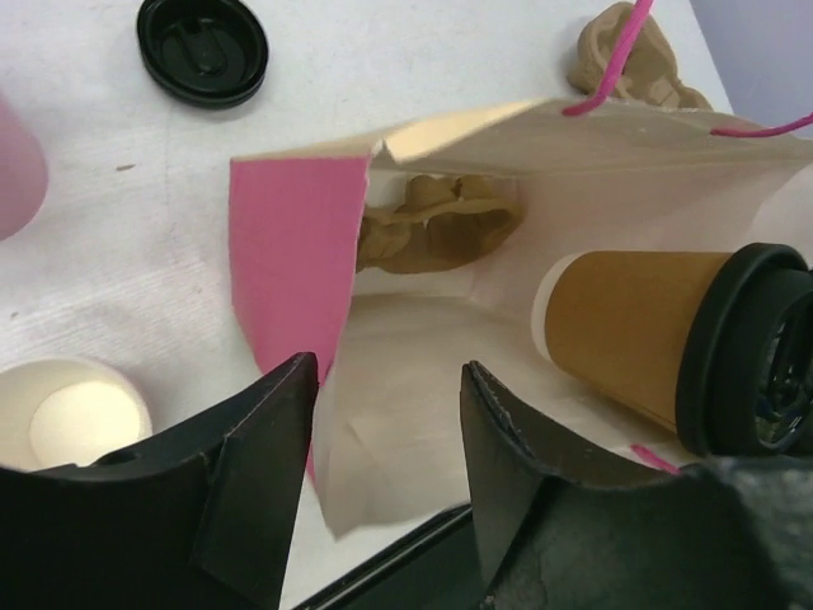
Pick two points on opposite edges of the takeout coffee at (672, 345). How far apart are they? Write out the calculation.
Real size ≈ 7.0 cm
Edge pixels: (672, 252), (672, 430)
Apparent size = 430 − 252 = 178 px
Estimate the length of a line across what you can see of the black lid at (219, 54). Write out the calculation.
Real size ≈ 8.8 cm
Edge pixels: (141, 54), (268, 54)
Apparent size = 268 − 141 = 127 px
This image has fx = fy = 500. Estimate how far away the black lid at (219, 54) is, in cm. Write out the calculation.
Distance from the camera = focal length × real size / apparent size = 500 × 8.8 / 127 = 34.6 cm
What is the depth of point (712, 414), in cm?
17.1
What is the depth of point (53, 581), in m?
0.046
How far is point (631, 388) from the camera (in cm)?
20.2
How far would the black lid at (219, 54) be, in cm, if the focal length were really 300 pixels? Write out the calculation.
Distance from the camera = focal length × real size / apparent size = 300 × 8.8 / 127 = 20.8 cm
